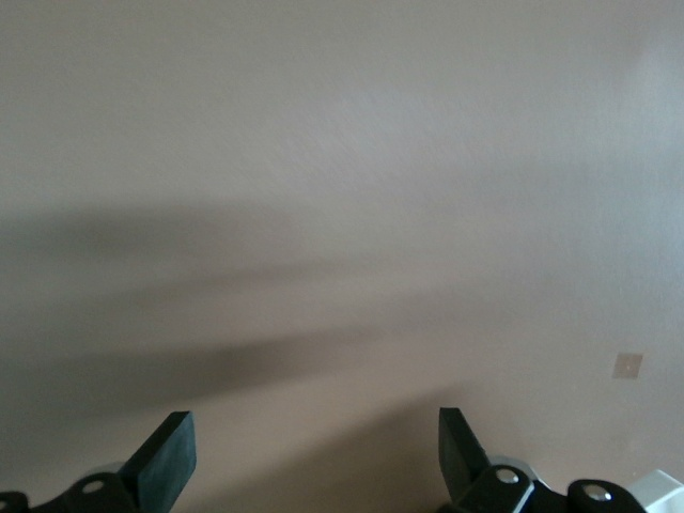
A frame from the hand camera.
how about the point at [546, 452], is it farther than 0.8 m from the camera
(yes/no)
no
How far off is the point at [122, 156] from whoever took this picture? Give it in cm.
23 cm
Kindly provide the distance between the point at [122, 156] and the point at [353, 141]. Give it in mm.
134 mm
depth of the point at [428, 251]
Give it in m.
0.29 m
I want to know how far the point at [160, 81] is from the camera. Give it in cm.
23 cm
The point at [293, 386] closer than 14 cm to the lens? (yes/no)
no
